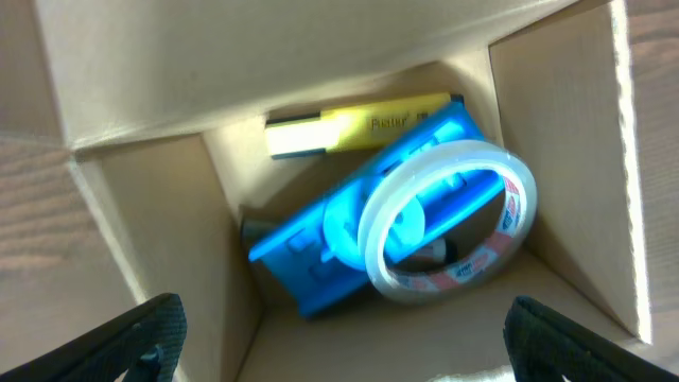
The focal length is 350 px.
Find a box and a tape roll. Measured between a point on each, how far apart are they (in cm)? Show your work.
Box: at (163, 75), depth ≈ 11.8 cm
Tape roll: at (460, 155), depth ≈ 14.8 cm
Gap in the image plane ≈ 11.5 cm
Depth gap = 14.8 - 11.8 = 3.0 cm
Distance = sqrt(gap in the image plane^2 + depth gap^2) = sqrt(11.5^2 + 3.0^2) = 11.9 cm
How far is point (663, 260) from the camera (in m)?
0.229
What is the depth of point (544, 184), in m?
0.173
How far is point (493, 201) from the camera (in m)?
0.221
